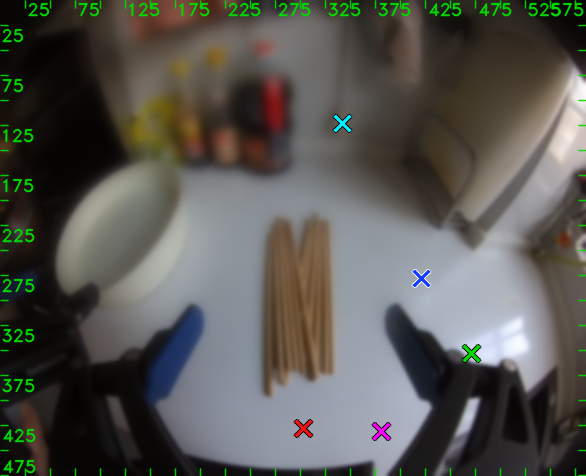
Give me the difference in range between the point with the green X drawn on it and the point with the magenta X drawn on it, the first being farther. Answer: 0.047 meters
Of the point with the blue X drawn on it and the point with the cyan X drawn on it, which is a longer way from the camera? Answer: the point with the cyan X drawn on it
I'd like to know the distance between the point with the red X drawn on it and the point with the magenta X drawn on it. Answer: 0.100 meters
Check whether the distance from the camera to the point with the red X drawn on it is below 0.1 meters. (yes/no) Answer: no
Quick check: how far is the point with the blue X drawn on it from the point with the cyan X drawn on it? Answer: 0.343 meters
